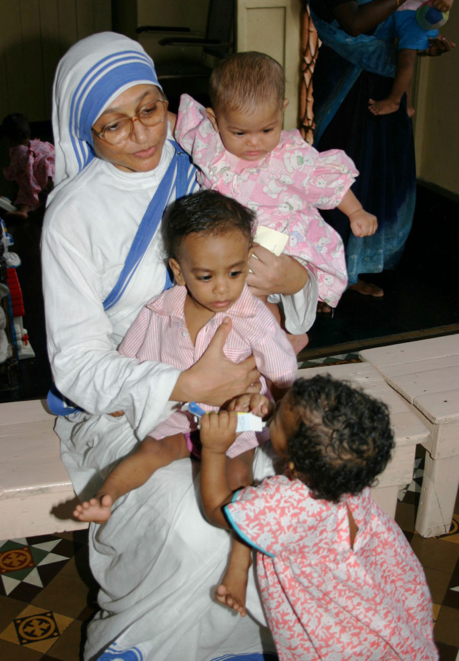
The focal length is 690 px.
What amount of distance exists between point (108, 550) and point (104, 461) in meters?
0.26

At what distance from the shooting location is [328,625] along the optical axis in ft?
5.76

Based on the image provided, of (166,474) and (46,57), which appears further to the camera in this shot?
(46,57)

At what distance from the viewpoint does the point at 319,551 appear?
172cm

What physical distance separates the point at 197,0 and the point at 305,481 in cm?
844

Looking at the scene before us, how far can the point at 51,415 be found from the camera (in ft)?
7.95

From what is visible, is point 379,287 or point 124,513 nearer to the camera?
point 124,513

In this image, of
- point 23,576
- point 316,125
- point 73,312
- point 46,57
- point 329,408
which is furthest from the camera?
point 46,57

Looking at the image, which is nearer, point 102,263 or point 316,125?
point 102,263

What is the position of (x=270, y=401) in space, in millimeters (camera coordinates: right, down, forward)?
(119, 208, 2014)

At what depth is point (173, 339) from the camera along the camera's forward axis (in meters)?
1.99

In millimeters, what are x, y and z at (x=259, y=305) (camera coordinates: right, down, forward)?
(88, -74, 1991)

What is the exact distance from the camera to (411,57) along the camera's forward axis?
4.55 meters

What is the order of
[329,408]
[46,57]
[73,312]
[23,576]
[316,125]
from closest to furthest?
1. [329,408]
2. [73,312]
3. [23,576]
4. [316,125]
5. [46,57]

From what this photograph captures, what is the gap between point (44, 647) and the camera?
2.25 meters

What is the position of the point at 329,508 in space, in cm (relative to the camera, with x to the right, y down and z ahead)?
(25, 44, 170)

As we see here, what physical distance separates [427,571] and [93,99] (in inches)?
78.3

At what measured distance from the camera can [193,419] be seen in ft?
6.60

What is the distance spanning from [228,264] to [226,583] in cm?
82

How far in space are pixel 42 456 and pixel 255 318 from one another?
2.75ft

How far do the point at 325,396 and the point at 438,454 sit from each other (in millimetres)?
1107

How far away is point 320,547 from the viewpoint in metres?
1.72

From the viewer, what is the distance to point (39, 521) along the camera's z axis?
2143 mm
